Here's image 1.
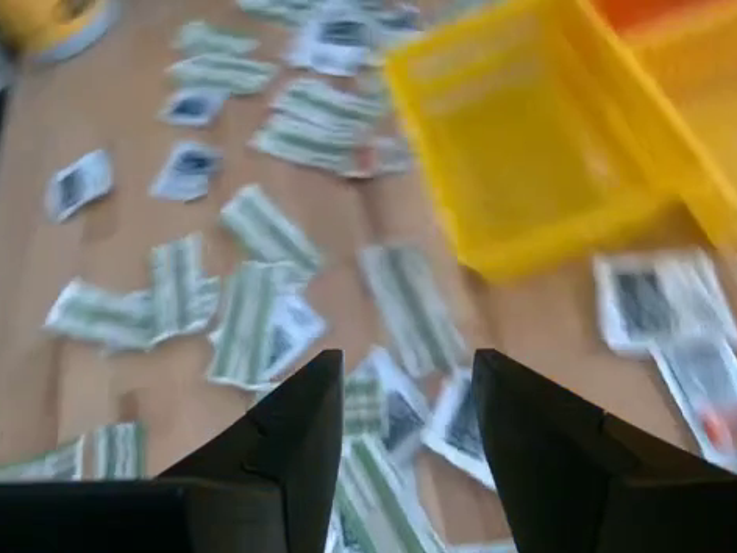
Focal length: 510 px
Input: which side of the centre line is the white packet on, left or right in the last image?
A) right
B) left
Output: B
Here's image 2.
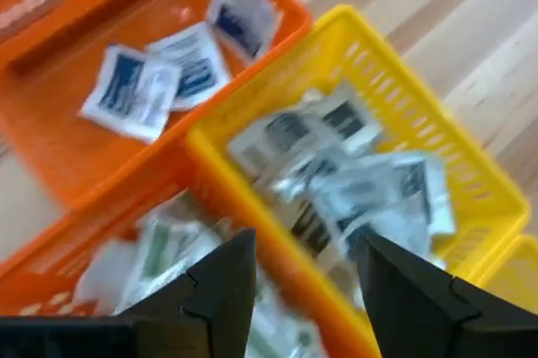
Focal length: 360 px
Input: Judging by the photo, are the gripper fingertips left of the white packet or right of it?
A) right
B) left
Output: A
